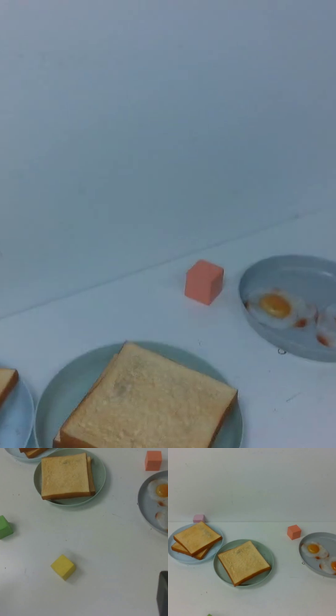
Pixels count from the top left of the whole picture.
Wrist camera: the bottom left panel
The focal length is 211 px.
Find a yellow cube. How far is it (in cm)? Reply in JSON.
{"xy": [63, 567], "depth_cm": 42.8}
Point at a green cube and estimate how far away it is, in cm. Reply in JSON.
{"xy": [1, 526], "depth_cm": 47.6}
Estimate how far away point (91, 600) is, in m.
0.433
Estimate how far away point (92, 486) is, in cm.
52.5
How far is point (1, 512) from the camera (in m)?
0.534
